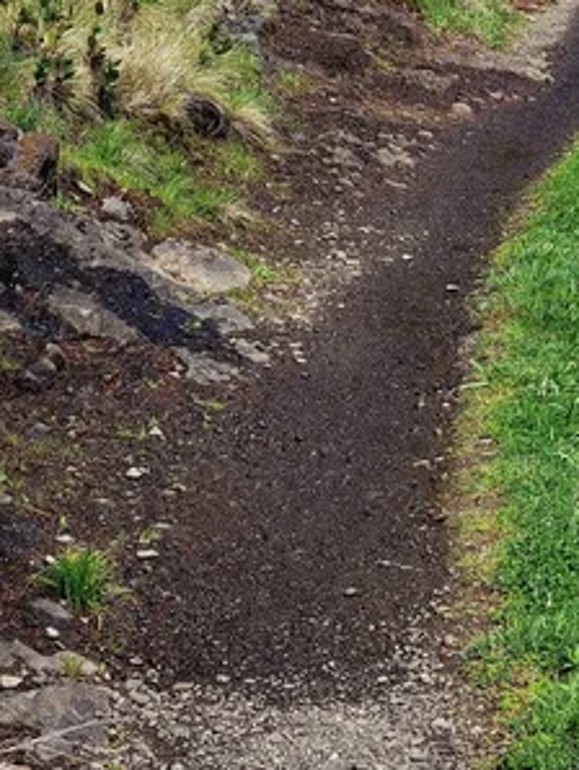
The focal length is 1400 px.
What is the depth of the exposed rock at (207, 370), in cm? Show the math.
Edges: (176, 351), (237, 378)
Actual size ≈ 28.3 cm
Size in pixels = sqrt((237 - 176)^2 + (378 - 351)^2) = 67 px
Distance = focal length * actual size / size in pixels = 1400 * 28.3 / 67 = 591.3 cm
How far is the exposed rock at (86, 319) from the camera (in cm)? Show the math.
Edges: (55, 289), (126, 344)
Actual size ≈ 37.3 cm
Size in pixels = sqrt((126 - 55)^2 + (344 - 289)^2) = 90 px
Distance = focal length * actual size / size in pixels = 1400 * 37.3 / 90 = 580.2 cm
